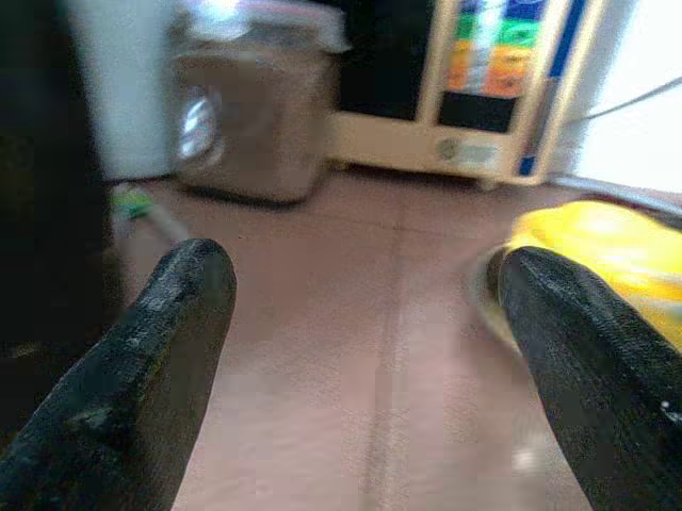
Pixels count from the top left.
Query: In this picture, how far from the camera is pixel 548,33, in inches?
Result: 14.1
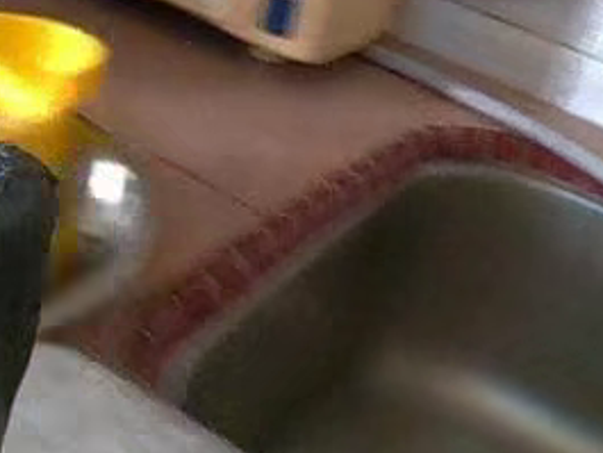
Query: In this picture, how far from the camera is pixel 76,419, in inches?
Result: 7.3
